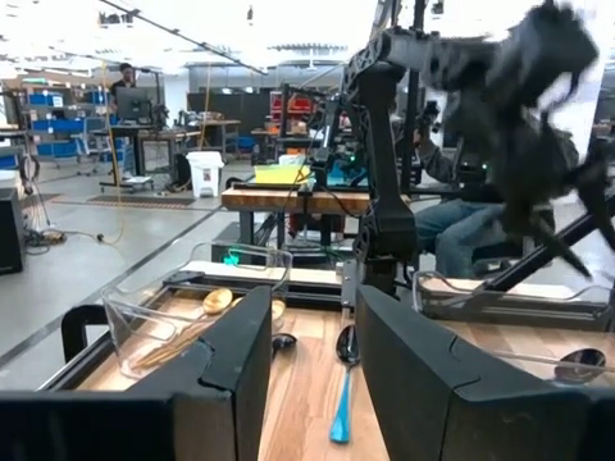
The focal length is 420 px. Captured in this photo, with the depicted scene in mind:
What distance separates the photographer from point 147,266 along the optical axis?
3142mm

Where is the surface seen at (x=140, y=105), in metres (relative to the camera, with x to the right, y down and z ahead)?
(-2.145, -1.602, 5.174)

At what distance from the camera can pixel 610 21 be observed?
4866 mm

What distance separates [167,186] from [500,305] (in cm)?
537.2

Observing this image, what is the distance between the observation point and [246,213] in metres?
1.865

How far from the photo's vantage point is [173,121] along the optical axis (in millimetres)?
5466

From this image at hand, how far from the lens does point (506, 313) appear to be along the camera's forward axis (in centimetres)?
66.8

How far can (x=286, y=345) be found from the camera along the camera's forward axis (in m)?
0.574

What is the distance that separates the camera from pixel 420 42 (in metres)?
0.530

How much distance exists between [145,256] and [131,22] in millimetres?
3342

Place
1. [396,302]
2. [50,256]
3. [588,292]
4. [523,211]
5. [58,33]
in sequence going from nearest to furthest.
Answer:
[396,302]
[523,211]
[588,292]
[50,256]
[58,33]

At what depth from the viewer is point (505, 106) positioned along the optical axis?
39.5 cm

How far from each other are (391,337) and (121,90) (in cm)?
580.0

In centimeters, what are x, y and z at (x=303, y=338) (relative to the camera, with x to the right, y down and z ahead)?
(-0.7, 15.9, 60.8)

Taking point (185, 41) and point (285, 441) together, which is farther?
point (185, 41)

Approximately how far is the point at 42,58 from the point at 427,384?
6.343 m

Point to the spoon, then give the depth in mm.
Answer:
(341, 397), 481 mm

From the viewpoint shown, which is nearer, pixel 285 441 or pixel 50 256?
pixel 285 441
